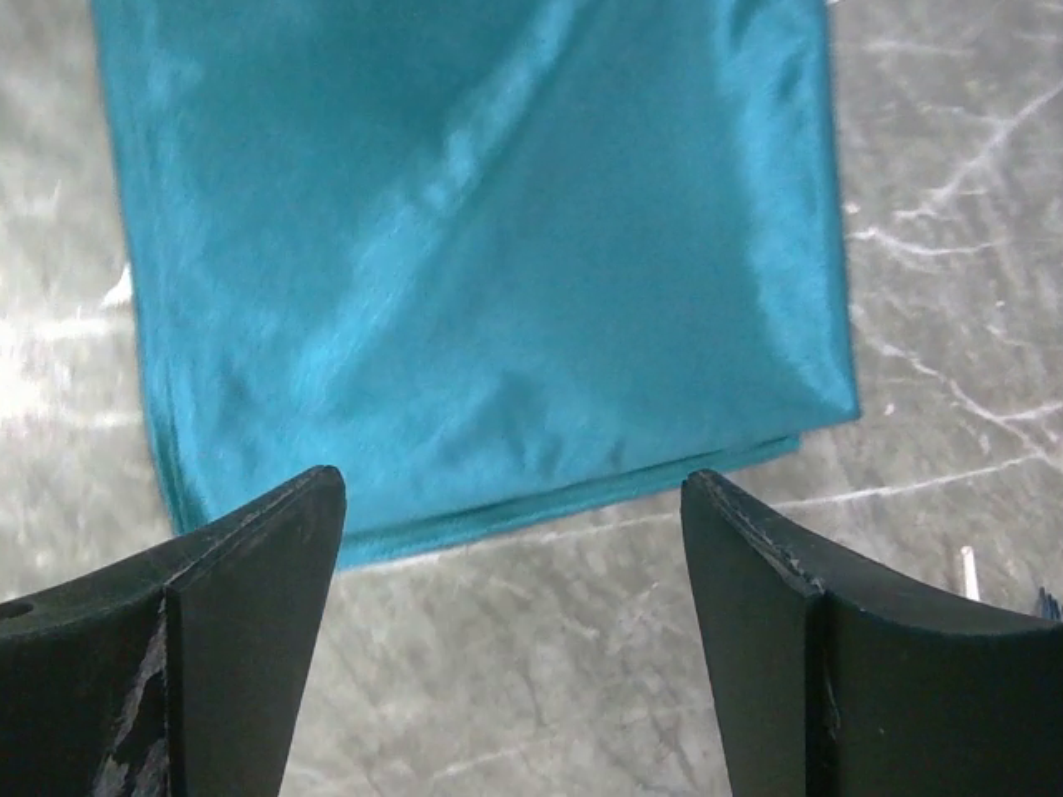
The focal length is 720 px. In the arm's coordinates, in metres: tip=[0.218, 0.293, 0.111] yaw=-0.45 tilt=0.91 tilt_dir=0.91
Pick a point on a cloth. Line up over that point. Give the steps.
Cloth: at (480, 203)
Where the gripper would land: (448, 453)
Error right in the image: about 0.011 m
Error up in the image: about 0.085 m
Image right, in the arm's axes = (cos(yaw), sin(yaw)) = (cos(-0.45), sin(-0.45)) = (0.900, -0.435)
Image up, in the arm's axes = (-sin(yaw), cos(yaw)) = (0.435, 0.900)
Move = error right * image right + error up * image up = 0.011 * (0.900, -0.435) + 0.085 * (0.435, 0.900) = (0.047, 0.072) m
New position = tip + move = (0.218, 0.293) + (0.047, 0.072) = (0.265, 0.365) m
Length of the move = sqrt(0.047^2 + 0.072^2) = 0.086 m
Already lined up (within 0.02 m)? 0.086 >= 0.02, so no
